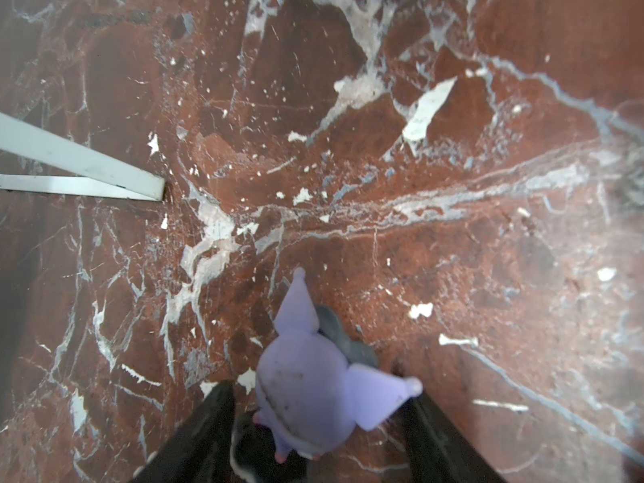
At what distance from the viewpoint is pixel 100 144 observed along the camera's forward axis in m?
0.188

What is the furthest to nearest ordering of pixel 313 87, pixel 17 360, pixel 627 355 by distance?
pixel 17 360, pixel 313 87, pixel 627 355

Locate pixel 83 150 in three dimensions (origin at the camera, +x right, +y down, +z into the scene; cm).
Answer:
(-10.5, -3.8, 11.8)

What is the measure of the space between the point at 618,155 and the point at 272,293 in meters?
0.132

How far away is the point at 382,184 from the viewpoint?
0.113m

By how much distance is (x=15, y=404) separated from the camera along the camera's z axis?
185 mm

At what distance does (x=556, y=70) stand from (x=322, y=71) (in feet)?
0.301

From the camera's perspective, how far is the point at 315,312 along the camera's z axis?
0.095 m

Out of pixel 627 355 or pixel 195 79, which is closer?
pixel 627 355

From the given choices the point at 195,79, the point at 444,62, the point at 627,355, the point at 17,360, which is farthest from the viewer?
the point at 17,360

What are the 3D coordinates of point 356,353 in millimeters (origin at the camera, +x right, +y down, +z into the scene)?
(12, 36, 95)

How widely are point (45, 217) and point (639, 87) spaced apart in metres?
0.331

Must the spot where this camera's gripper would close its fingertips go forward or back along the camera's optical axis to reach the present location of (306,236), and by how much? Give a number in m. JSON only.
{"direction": "forward", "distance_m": 0.028}

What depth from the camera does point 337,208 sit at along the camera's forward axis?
0.119m

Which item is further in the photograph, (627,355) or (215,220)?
(215,220)

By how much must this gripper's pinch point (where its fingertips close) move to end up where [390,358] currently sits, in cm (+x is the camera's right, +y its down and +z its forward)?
(2.8, -0.9, 0.9)

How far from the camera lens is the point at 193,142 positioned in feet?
0.511

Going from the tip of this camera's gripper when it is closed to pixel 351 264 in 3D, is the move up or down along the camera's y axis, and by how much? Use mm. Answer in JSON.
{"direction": "up", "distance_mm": 42}

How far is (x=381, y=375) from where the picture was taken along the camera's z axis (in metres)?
0.082

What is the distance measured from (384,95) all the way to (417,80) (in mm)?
14

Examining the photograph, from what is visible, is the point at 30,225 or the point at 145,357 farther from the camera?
the point at 30,225

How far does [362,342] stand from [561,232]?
3.00 inches

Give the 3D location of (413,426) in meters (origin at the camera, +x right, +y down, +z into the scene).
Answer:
(0.028, 0.053, 0.083)

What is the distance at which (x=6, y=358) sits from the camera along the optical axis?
0.196 m

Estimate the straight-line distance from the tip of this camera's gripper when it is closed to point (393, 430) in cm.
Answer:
3.2

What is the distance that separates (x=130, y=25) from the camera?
0.637 feet
